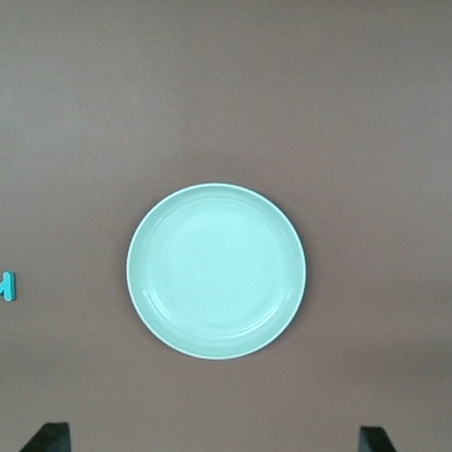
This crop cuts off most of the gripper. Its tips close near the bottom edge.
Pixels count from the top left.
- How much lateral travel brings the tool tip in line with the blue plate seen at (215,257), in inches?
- Approximately 1.0 inches to the left.
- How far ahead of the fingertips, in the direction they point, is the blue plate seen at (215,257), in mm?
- Roughly 399 millimeters ahead of the tips.
